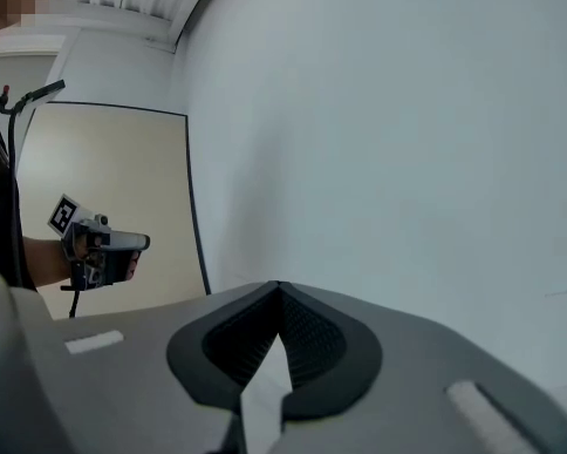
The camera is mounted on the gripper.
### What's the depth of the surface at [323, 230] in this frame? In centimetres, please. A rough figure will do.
Estimated at 37 cm.

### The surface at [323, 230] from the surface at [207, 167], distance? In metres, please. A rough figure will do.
approx 0.63 m

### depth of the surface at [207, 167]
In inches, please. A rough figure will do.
Approximately 29 in.

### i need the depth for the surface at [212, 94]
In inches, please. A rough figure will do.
That's 26 in.

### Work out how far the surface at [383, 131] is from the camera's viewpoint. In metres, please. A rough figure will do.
The surface at [383, 131] sits about 0.25 m away.

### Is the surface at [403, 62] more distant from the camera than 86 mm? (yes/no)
yes

